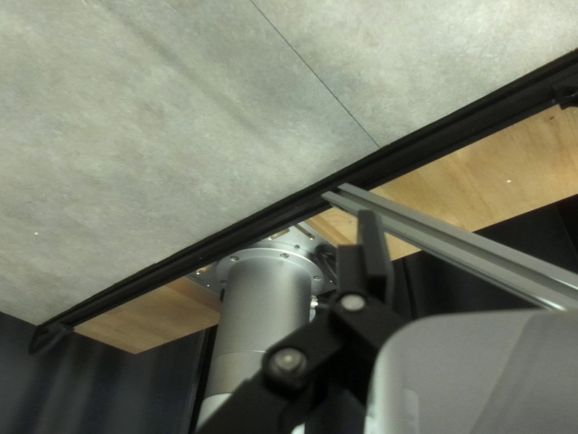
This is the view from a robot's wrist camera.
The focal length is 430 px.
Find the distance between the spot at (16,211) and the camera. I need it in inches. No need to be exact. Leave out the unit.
18
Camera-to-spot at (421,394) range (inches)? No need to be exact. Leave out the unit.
3
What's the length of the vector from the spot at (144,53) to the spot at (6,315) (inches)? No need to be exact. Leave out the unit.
21
